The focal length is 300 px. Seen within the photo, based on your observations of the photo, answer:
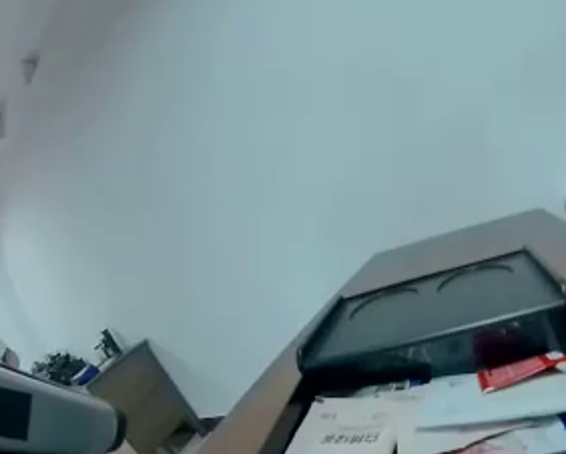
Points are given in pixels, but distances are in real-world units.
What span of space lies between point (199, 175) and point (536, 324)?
1363mm

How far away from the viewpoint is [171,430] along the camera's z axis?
175.1 cm

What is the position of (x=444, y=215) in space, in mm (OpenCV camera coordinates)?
(498, -60, 902)

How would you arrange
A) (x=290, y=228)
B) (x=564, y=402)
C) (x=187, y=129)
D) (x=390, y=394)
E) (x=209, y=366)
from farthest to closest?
(x=209, y=366) → (x=187, y=129) → (x=290, y=228) → (x=390, y=394) → (x=564, y=402)

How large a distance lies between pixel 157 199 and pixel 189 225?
0.224 meters

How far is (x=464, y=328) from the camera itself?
0.184 metres

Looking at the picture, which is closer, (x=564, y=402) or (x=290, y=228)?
(x=564, y=402)

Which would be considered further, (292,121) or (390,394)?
(292,121)

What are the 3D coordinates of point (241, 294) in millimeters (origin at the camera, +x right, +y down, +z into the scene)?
(-188, 286, 1409)

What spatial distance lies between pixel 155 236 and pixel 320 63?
1.072 m

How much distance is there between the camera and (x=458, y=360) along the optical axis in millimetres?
188

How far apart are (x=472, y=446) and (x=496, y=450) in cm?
1.5

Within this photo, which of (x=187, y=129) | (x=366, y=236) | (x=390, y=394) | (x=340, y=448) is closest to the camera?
(x=340, y=448)

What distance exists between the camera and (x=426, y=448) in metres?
0.127

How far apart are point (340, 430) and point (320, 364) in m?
0.066

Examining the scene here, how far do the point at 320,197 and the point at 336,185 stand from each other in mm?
74

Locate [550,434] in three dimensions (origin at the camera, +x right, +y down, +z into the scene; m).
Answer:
(0.136, 0.107, 0.091)

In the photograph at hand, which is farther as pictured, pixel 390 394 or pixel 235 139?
pixel 235 139

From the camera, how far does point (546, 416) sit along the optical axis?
102 mm

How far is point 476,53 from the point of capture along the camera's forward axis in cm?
77.9

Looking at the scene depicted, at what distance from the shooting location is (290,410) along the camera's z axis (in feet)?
0.748

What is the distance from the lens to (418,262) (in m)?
0.699

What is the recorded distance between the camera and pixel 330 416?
0.214m
